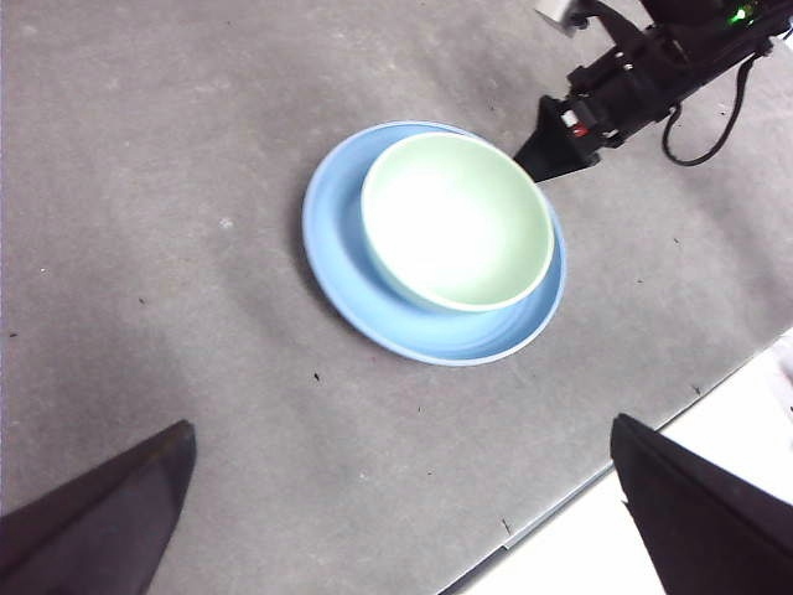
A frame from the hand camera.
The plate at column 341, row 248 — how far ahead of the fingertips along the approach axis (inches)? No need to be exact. 11 inches
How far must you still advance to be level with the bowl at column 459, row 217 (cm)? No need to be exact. 34 centimeters
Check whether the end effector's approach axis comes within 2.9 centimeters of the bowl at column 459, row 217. no
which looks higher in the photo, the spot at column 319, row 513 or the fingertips the fingertips
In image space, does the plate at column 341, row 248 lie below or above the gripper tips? above
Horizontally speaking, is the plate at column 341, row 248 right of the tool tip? no
